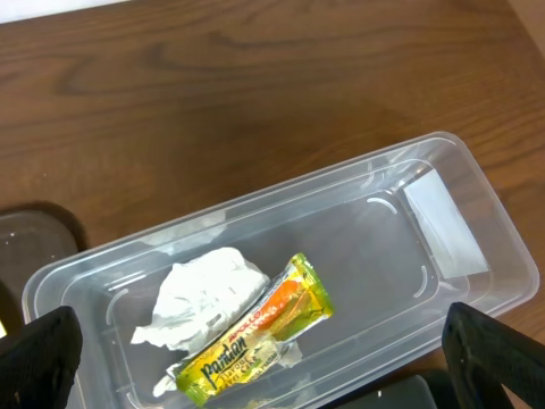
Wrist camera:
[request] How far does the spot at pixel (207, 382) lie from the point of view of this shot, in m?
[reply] 0.263 m
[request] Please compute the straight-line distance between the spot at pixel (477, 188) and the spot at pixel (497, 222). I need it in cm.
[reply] 2.9 cm
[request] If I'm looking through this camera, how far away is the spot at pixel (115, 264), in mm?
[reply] 252 mm
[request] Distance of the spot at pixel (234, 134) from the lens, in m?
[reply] 0.371 m
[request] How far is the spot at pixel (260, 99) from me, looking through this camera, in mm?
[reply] 388 mm
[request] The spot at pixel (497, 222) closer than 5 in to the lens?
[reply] no
